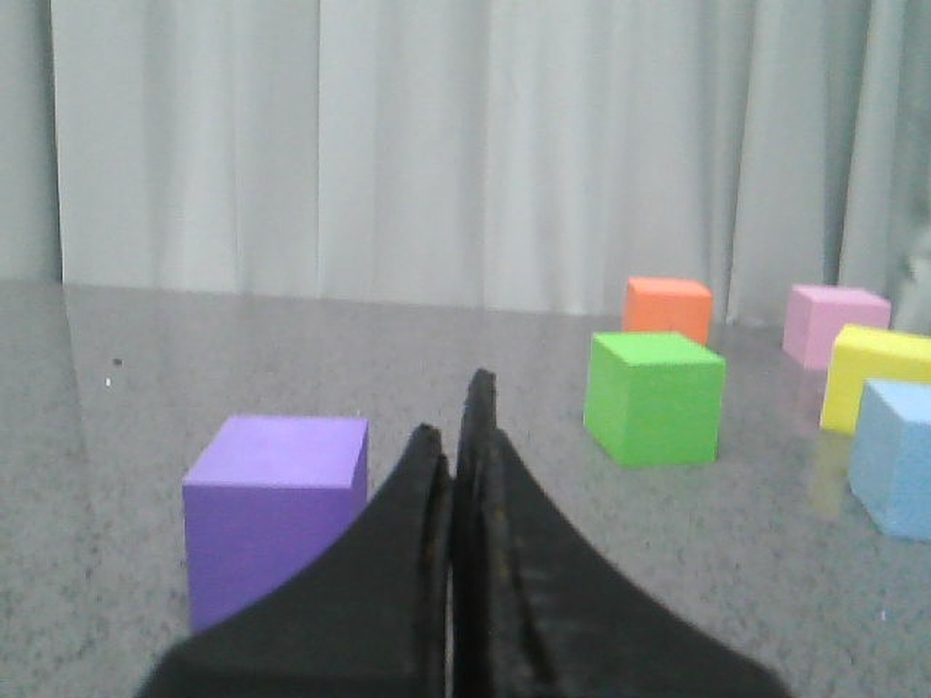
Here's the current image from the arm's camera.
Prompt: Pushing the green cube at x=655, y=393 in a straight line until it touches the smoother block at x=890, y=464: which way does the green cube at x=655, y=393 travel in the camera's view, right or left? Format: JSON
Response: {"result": "right"}

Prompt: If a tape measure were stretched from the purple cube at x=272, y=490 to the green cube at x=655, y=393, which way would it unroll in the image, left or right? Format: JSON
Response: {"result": "right"}

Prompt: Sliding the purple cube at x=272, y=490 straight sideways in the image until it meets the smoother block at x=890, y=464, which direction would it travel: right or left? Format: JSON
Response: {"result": "right"}

